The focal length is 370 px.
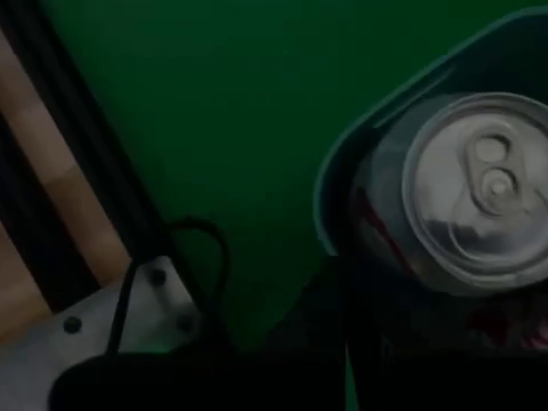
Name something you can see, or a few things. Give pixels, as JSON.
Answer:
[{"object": "silver can", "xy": [496, 188]}]

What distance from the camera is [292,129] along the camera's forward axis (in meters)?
0.232

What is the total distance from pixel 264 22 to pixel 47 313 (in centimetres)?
22.0

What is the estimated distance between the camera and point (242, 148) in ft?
0.768

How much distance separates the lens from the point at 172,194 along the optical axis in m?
0.236

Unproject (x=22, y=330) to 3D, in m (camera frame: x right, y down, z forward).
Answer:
(-0.148, 0.074, 0.229)

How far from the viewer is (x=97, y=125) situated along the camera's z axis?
23.4 centimetres

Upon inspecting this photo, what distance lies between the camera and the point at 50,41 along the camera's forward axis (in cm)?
23.9

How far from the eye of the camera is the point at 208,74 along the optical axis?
9.32 inches

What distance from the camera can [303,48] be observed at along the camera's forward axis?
23.3cm

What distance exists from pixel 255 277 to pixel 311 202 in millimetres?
58

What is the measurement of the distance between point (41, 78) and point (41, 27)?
0.116ft

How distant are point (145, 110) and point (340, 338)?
0.704 feet

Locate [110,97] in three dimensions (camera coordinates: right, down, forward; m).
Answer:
(-0.102, -0.068, 0.241)

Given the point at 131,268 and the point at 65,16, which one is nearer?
the point at 131,268

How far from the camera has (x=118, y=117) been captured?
0.240 m
